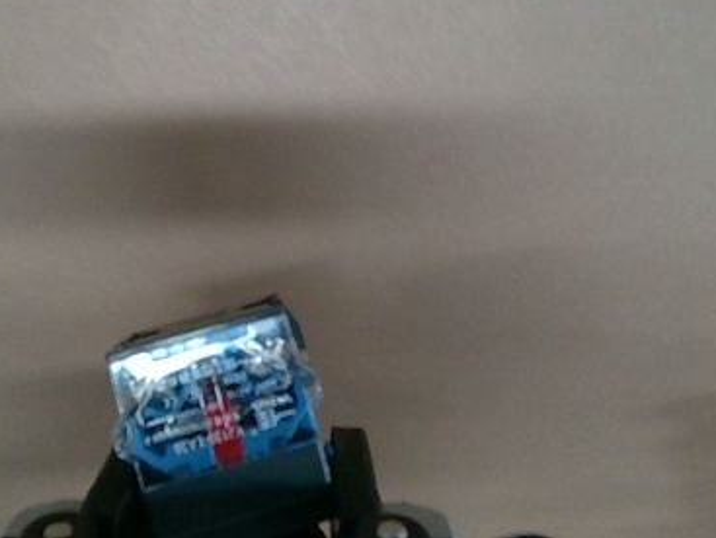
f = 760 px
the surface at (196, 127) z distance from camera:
20cm
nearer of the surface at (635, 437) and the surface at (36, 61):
the surface at (36, 61)
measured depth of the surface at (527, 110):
21cm
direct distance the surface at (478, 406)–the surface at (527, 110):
9cm
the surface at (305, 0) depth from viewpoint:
20cm
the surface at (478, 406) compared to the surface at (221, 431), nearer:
the surface at (221, 431)
